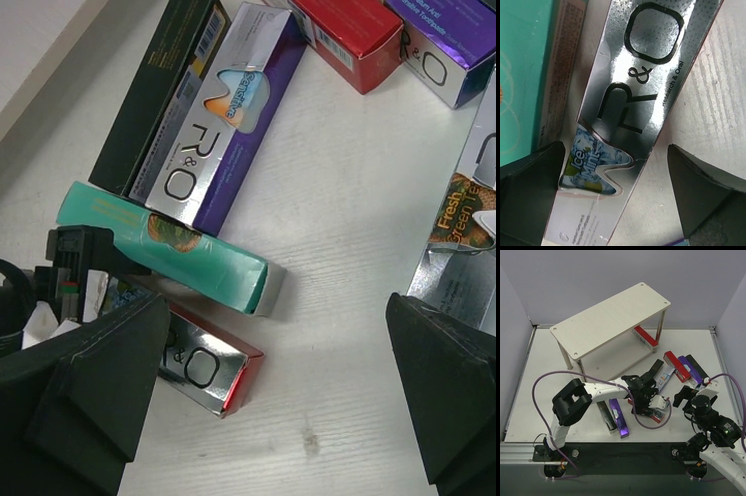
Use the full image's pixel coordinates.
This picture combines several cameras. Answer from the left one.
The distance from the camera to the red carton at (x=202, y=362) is 281 millimetres.
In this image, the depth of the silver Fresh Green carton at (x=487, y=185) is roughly 237 millimetres.
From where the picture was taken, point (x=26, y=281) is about 225 millimetres away.
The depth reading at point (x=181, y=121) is 341 millimetres.
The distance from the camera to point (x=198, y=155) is 312 millimetres.
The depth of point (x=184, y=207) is 308 millimetres.
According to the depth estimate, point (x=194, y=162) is 312 millimetres from the camera.
